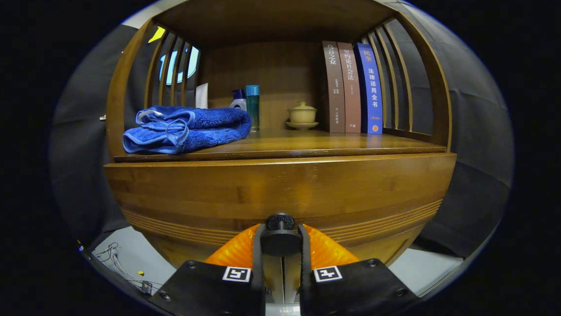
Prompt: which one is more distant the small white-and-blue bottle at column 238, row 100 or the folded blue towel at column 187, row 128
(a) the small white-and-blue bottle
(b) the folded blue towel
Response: a

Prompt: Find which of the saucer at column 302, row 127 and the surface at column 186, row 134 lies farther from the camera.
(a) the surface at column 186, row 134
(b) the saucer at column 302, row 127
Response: b

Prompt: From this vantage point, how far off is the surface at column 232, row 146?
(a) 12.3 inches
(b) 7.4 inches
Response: b

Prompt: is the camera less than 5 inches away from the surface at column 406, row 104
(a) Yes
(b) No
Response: b

